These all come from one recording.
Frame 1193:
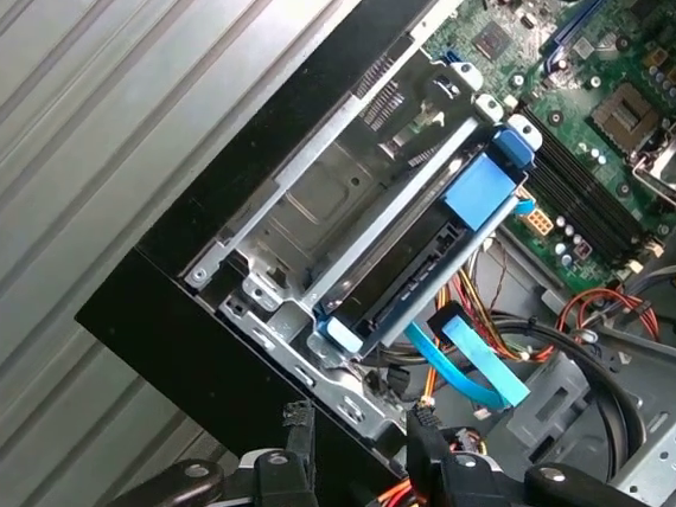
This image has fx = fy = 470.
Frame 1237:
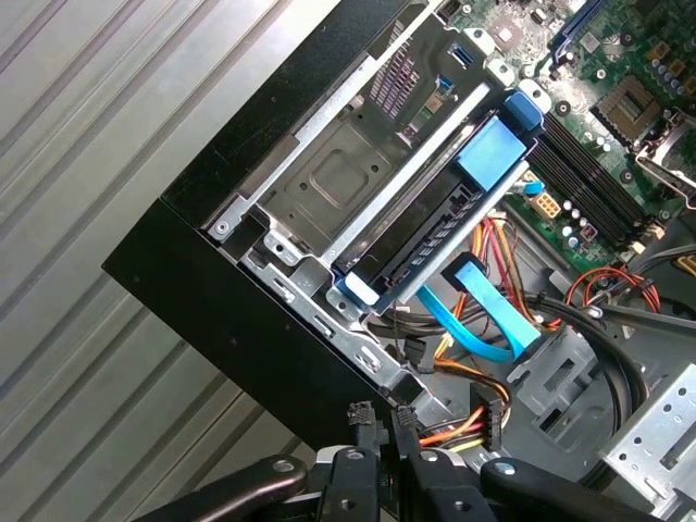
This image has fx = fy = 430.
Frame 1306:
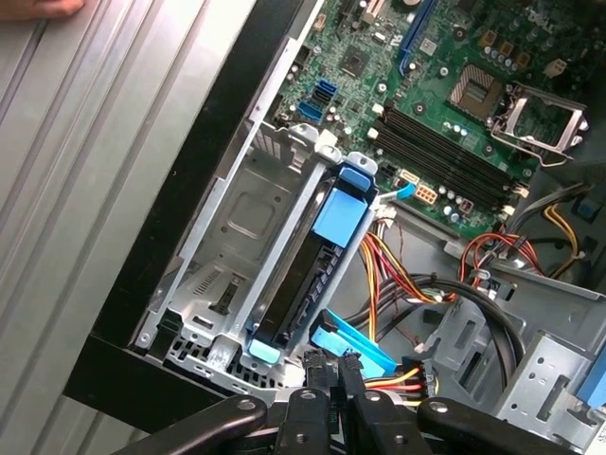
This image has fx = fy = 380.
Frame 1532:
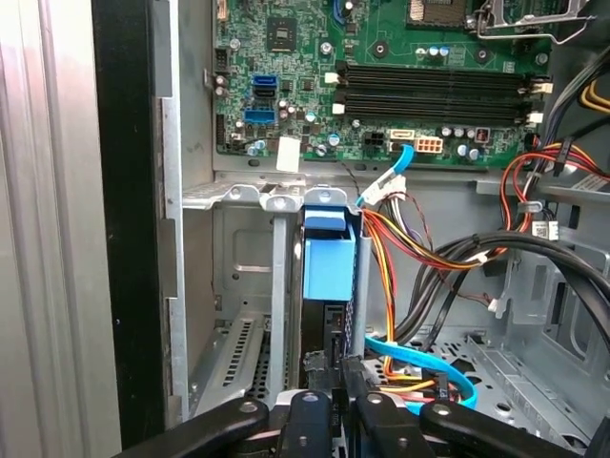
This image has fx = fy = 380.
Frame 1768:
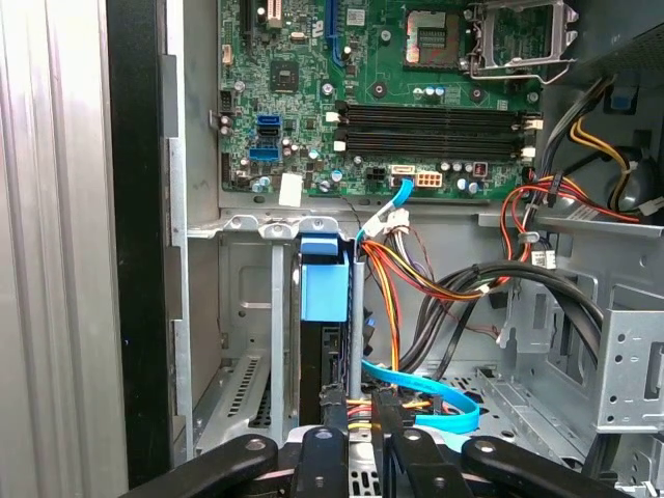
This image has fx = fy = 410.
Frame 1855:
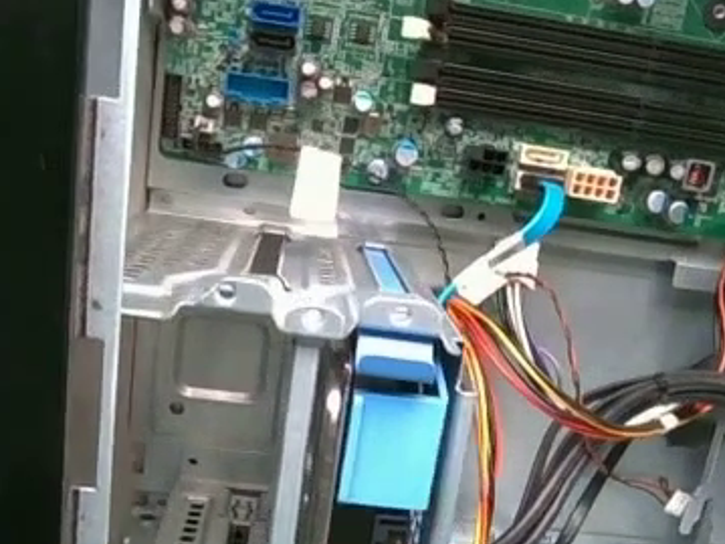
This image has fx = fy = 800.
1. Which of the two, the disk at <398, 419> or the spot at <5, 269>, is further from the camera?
the disk at <398, 419>
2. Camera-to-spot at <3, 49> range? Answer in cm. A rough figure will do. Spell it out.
fourteen centimetres
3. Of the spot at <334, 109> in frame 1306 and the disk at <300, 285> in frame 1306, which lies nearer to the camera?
the disk at <300, 285> in frame 1306
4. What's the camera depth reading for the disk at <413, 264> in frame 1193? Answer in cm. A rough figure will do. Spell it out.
twenty centimetres
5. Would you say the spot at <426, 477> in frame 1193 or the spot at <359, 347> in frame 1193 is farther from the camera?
the spot at <359, 347> in frame 1193
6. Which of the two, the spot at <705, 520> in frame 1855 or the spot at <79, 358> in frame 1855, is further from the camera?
the spot at <705, 520> in frame 1855
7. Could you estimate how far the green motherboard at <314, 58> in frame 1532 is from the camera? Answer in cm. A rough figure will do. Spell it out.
twenty-seven centimetres
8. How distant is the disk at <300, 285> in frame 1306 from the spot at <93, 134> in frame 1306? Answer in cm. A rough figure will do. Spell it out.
twenty-six centimetres
